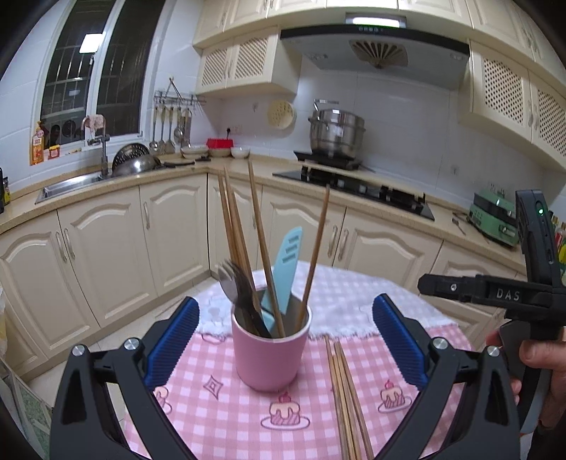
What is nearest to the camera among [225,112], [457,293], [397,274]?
[457,293]

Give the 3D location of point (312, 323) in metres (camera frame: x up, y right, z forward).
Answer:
(-0.140, 0.045, 0.331)

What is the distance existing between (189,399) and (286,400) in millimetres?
117

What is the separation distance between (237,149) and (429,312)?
164.4cm

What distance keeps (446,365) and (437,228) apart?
77.3cm

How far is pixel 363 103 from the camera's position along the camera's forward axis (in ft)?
3.650

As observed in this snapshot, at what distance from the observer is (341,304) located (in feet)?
1.244

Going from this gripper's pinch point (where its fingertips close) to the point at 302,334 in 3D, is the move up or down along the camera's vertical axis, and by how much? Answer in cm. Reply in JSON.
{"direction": "down", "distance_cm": 5.6}

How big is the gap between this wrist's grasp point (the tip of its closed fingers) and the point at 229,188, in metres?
0.146

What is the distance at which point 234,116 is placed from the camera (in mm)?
1625

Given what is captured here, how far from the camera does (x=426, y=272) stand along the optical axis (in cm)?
71.4

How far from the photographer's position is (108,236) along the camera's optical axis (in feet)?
2.460

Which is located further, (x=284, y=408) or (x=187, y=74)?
(x=187, y=74)

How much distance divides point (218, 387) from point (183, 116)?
5.850 ft

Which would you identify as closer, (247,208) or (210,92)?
(247,208)

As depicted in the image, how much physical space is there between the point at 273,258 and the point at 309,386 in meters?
0.880

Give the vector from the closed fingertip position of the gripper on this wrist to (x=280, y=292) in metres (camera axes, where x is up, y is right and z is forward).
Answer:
(-0.027, -0.005, 0.106)

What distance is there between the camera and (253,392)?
0.702 feet

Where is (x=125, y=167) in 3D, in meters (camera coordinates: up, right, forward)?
(0.366, -0.840, 0.875)

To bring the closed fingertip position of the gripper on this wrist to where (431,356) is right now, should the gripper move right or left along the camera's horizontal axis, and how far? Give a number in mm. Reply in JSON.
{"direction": "right", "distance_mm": 57}

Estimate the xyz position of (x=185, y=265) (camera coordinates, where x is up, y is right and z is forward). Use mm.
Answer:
(-182, -625, 1259)

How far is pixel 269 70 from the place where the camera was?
1021 millimetres

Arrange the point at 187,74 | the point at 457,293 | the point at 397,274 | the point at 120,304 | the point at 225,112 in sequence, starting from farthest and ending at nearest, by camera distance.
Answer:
the point at 225,112, the point at 187,74, the point at 120,304, the point at 397,274, the point at 457,293

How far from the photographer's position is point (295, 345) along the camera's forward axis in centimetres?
18.6

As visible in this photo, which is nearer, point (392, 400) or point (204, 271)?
point (392, 400)

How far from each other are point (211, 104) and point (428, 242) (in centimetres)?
187.1

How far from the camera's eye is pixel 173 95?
1233 millimetres
